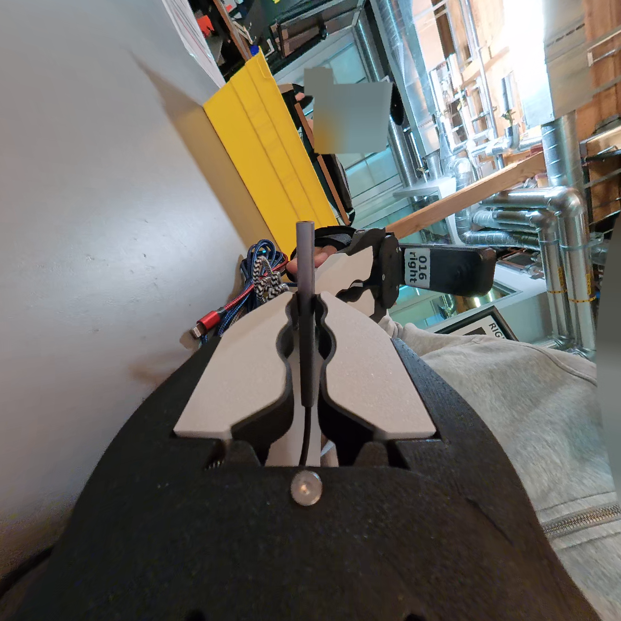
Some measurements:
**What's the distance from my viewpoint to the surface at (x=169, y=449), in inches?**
2.4

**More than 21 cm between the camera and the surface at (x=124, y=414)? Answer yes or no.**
no

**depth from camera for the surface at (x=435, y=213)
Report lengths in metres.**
2.722

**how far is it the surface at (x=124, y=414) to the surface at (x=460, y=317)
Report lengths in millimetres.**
3565

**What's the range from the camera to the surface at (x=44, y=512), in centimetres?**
6.9

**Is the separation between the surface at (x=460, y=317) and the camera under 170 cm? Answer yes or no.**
no

